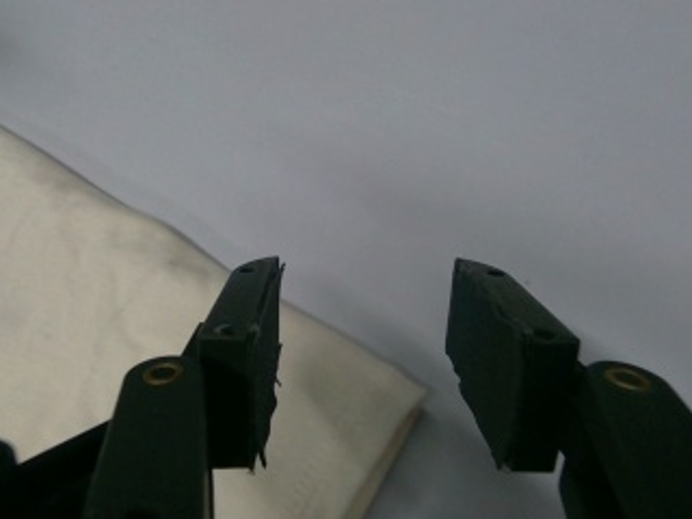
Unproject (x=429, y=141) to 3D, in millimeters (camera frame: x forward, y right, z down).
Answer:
(160, 28, -40)

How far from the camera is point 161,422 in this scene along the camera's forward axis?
0.057 metres

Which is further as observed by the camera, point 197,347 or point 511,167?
point 511,167

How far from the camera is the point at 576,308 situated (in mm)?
129

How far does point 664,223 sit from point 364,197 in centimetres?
8.6

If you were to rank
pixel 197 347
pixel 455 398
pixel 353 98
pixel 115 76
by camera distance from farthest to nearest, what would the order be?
1. pixel 115 76
2. pixel 353 98
3. pixel 455 398
4. pixel 197 347

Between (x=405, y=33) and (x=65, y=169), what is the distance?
0.467 ft

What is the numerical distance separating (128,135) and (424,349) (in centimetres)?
13.7

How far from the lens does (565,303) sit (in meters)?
0.130

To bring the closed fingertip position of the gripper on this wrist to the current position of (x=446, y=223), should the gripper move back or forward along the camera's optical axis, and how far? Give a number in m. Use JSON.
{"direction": "forward", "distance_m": 0.031}

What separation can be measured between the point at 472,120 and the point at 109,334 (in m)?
0.136

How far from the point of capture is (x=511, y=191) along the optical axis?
0.482 feet

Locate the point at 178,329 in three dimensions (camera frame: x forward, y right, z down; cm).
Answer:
(13.5, -4.9, 2.1)

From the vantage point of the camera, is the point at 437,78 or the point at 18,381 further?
the point at 437,78

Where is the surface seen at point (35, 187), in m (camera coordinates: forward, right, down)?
(0.168, -0.116, -0.027)

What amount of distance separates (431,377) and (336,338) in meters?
0.027

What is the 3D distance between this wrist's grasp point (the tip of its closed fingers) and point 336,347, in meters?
0.024

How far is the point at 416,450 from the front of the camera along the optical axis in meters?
0.116

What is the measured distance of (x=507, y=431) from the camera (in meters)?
0.072

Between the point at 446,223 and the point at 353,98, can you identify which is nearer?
the point at 446,223

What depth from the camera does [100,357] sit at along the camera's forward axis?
13.3cm

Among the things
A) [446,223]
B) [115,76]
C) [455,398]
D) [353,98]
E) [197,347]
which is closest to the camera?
[197,347]

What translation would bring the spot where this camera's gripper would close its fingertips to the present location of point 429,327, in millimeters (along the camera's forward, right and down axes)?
(16, 20, 12)

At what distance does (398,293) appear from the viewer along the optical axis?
0.135 m

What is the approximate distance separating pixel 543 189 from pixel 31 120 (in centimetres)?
20.0

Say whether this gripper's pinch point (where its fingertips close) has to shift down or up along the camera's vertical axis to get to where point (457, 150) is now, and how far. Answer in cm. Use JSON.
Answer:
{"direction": "up", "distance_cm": 4.3}

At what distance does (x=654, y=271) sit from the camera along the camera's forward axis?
5.18 inches
